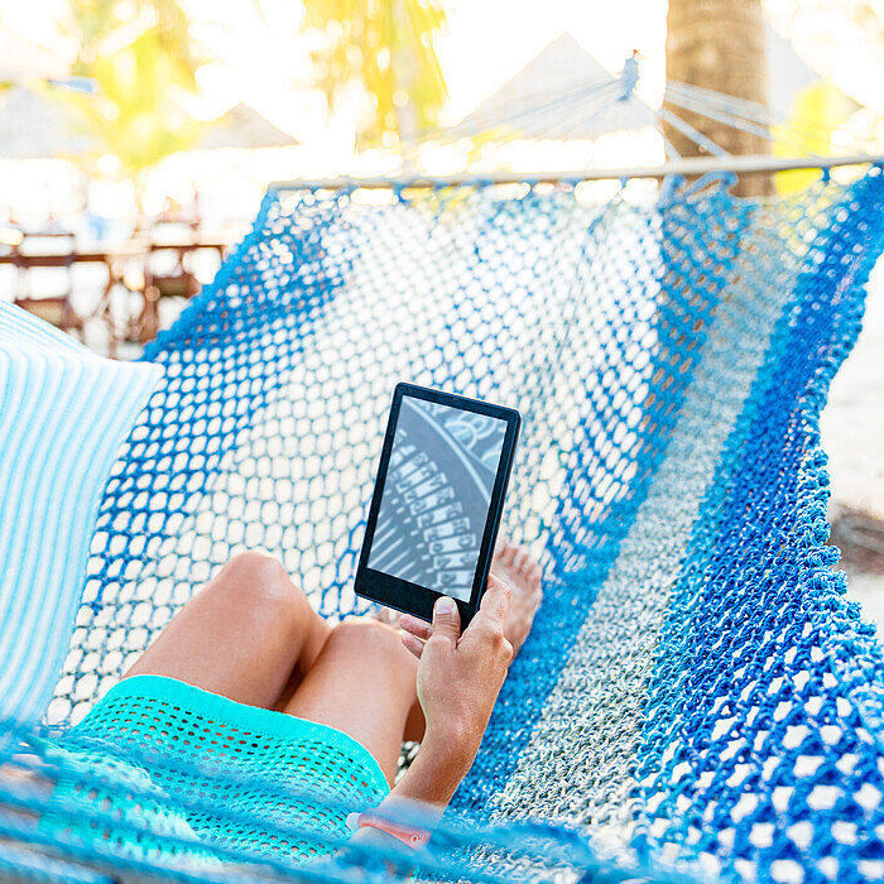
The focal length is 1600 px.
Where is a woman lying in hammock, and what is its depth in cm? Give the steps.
Position in the image: (299, 710)
Endpoints: (58, 789), (524, 639)
Apparent span = sqrt((524 - 58)**2 + (789 - 639)**2) = 490 px
Actual span ~ 42.1 cm
Depth = focal length * actual span / apparent span = 1600 * 42.1 / 490 = 137.5 cm
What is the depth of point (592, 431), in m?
1.767
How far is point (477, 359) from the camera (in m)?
1.917
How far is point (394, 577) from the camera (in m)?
1.562
